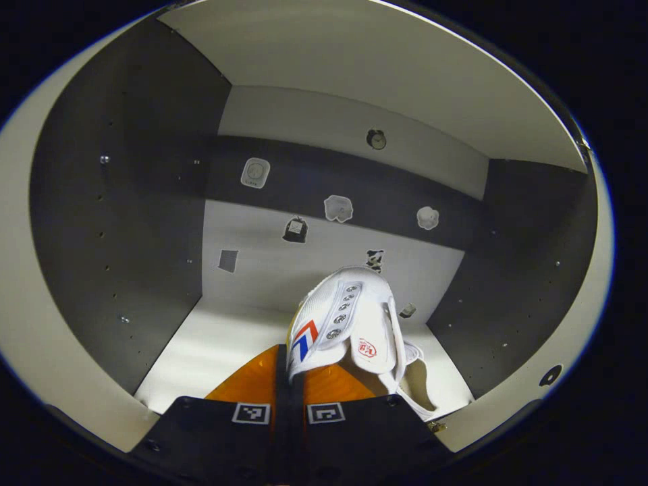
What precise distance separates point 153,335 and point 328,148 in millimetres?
311

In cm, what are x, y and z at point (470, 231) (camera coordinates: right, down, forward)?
(25.2, -2.3, 30.8)

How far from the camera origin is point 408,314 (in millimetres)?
344

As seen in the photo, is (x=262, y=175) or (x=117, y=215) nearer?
(x=117, y=215)

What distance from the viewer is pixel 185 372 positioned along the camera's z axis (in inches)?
5.45

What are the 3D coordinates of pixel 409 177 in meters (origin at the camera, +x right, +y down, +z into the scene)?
(0.120, -0.101, 0.269)

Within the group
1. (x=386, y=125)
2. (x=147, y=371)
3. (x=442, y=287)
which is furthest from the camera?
(x=442, y=287)

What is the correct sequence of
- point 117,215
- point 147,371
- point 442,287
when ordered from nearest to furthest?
point 117,215
point 147,371
point 442,287

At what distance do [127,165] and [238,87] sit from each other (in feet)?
0.674

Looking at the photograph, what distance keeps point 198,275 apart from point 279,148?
0.220m

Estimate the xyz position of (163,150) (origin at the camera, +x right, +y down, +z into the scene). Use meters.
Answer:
(-0.126, -0.088, 0.123)

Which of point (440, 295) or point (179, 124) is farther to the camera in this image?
point (440, 295)

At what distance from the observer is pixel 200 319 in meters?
0.217

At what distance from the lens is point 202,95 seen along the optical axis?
0.144 meters

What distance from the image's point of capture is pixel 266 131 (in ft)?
0.740

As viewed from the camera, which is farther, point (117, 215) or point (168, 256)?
point (168, 256)

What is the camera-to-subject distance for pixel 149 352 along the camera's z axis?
13.1cm

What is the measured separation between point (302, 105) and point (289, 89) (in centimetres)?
3.4

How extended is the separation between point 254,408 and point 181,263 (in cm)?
20.9

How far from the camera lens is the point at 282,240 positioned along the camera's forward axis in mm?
275

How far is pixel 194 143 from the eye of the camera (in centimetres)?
17.0

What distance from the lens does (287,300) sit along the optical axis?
11.93 inches

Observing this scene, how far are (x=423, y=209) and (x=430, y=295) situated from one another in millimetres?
172
